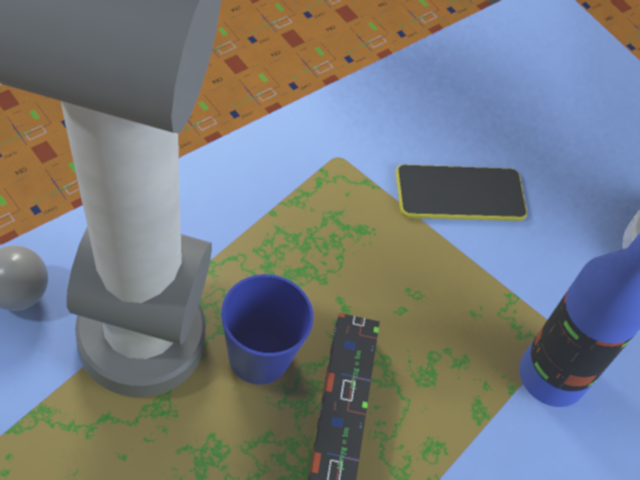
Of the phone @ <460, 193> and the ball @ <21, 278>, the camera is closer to the ball.
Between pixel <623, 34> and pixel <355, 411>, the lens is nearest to pixel <355, 411>.
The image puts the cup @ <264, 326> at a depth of 110.8cm.
